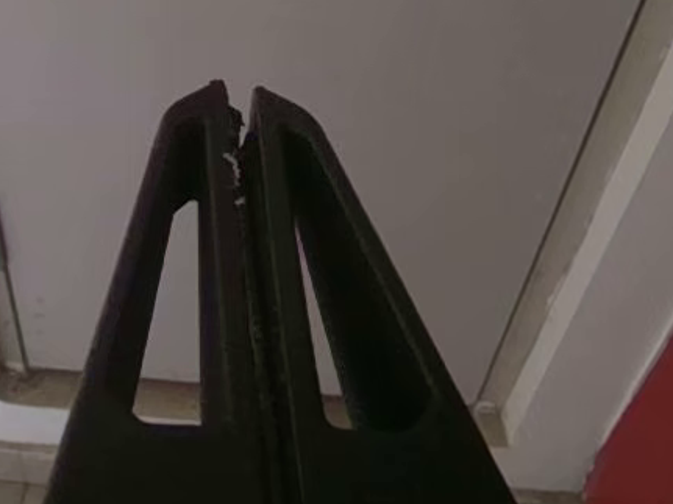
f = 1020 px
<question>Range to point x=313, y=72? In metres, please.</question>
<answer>0.77 metres</answer>
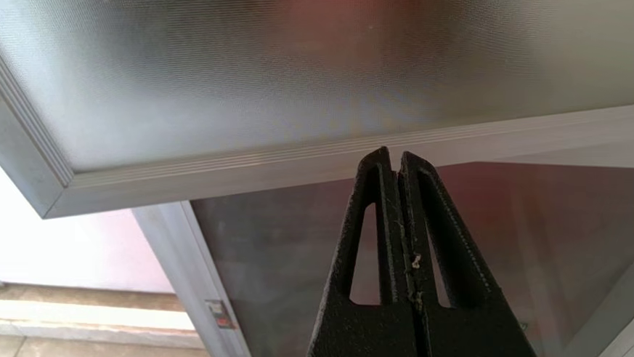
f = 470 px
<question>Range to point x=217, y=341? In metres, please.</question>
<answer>0.75 metres</answer>
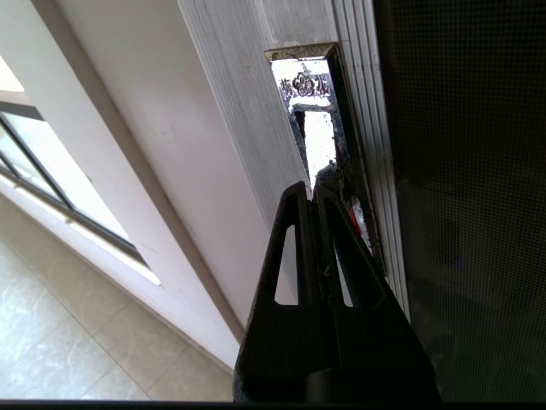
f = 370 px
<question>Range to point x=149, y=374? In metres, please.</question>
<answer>1.74 metres</answer>
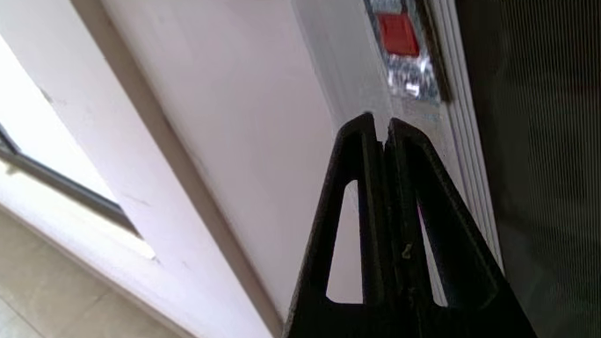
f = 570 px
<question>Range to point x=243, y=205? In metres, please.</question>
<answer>0.95 metres</answer>
